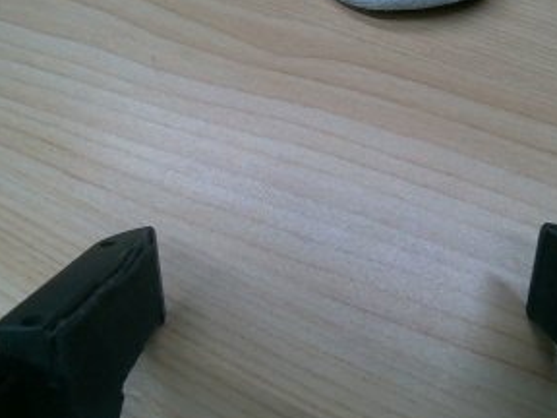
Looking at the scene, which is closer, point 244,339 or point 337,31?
point 244,339

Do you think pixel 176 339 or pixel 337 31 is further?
pixel 337 31

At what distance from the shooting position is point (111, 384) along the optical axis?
6.7 cm

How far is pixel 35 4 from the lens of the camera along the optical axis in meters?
0.160

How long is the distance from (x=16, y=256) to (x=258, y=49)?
9.4 centimetres

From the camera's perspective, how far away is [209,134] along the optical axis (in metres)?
0.126

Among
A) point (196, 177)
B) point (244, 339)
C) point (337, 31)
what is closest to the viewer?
point (244, 339)

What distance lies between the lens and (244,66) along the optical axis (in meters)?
0.138

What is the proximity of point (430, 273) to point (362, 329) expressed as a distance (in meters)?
0.022

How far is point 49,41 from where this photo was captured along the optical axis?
15.0 centimetres

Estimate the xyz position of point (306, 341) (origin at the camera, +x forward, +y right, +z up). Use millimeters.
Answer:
(95, 6, -30)

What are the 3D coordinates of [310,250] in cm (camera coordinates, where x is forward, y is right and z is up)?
(10.6, 0.8, -1.0)

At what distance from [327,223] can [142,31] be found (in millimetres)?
97

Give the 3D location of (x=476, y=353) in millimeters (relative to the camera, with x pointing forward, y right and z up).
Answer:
(91, 45, -32)

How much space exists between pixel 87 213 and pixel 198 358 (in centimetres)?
5.0

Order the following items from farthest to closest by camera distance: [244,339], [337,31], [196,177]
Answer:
[337,31] → [196,177] → [244,339]

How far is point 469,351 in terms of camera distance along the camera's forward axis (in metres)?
0.091

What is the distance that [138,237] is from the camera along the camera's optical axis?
0.081 meters

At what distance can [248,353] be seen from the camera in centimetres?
9.5

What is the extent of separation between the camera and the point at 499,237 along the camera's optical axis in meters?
0.104

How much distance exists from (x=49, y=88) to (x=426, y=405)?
0.141m

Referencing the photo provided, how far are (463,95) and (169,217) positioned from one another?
0.312ft
